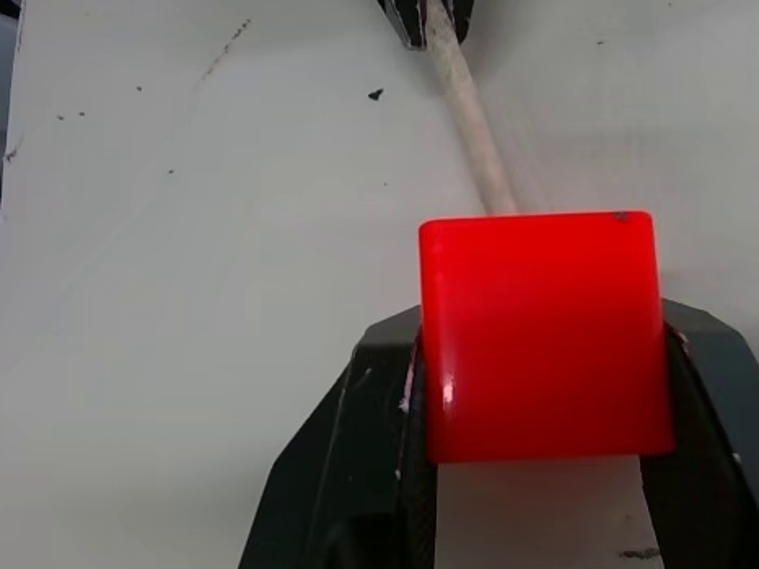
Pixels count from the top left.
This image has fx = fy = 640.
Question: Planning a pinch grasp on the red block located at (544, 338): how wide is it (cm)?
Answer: 2.8 centimeters

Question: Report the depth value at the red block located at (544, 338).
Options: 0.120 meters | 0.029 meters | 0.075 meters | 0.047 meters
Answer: 0.075 meters

